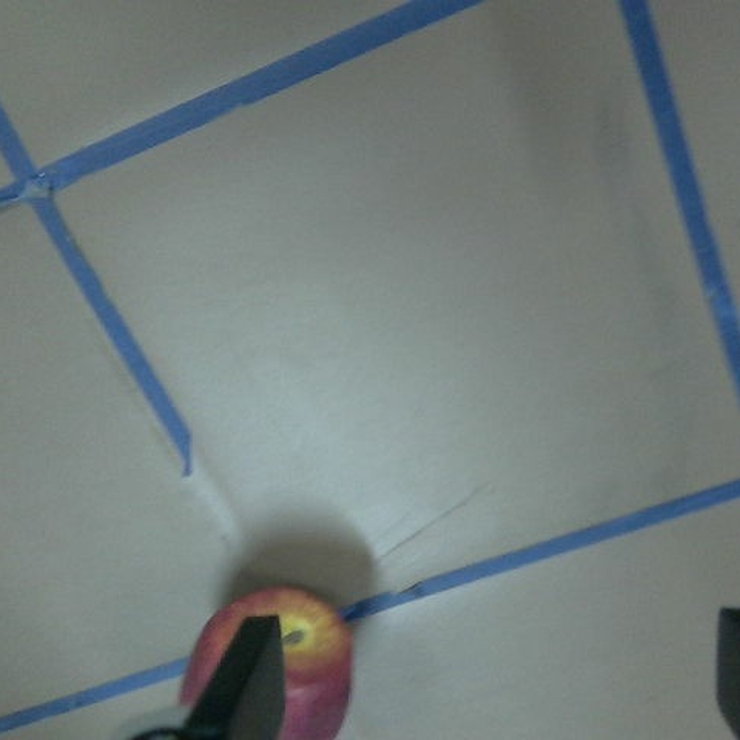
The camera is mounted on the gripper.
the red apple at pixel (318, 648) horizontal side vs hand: left
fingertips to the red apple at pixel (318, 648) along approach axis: 0.15 meters
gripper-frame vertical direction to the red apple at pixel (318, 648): down
